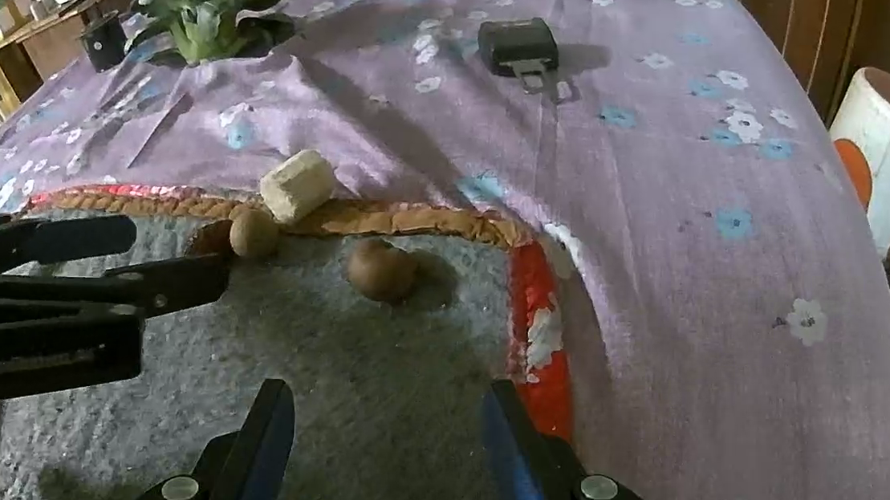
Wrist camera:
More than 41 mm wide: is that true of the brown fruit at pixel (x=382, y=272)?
Nope
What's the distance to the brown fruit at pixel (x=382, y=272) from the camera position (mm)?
186 mm
